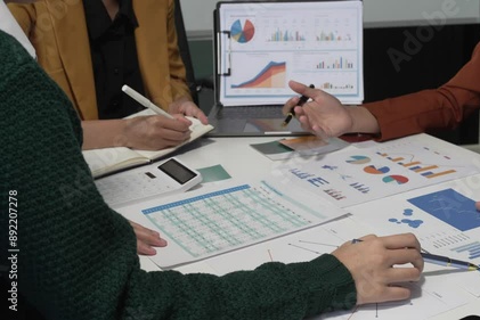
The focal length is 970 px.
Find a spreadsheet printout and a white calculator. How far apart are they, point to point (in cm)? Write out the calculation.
Spreadsheet printout: at (227, 219), depth ≈ 124.4 cm
White calculator: at (147, 182), depth ≈ 135.5 cm
Difference in the image plane ≈ 12.6 cm
Depth difference = 135.5 - 124.4 = 11.1 cm
Total distance = √(difference in the image plane² + depth difference²) = √(12.6² + 11.1²) = 16.8 cm
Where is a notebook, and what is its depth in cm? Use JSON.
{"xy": [135, 156], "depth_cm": 141.9}
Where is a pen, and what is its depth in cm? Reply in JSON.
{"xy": [441, 260], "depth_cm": 112.0}
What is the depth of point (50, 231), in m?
0.915
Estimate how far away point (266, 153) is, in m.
1.483
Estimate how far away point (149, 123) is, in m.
1.467
